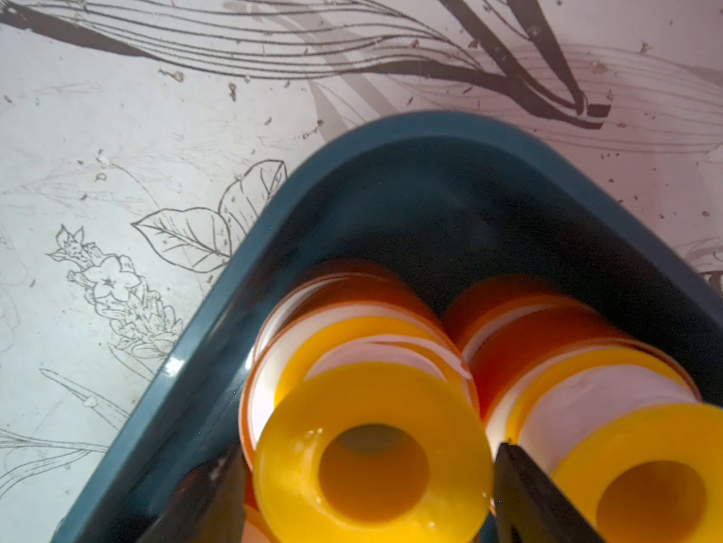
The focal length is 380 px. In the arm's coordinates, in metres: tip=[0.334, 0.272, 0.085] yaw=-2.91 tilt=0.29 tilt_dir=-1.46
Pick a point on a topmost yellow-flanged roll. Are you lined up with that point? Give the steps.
Topmost yellow-flanged roll: pixel (305, 485)
Spot straight below the gripper: (372, 471)
Error right in the picture: about -0.015 m
Error up in the picture: about 0.006 m, after correcting for the viewing angle (in raw pixels, the point is below the landing spot)
Picture right, in the arm's axes = (cos(yaw), sin(yaw)) = (cos(-2.91), sin(-2.91)) = (-0.973, -0.230)
Picture up, in the arm's axes = (-sin(yaw), cos(yaw)) = (0.230, -0.973)
Move = error right * picture right + error up * picture up = -0.015 * (-0.973, -0.230) + 0.006 * (0.230, -0.973) = (0.016, -0.002) m
Target = tip + move = (0.334, 0.272) + (0.016, -0.002) = (0.350, 0.270) m
Length of the move = sqrt(0.016^2 + (-0.002)^2) = 0.016 m
Lined up (within 0.02 m)? 0.016 < 0.02, so yes
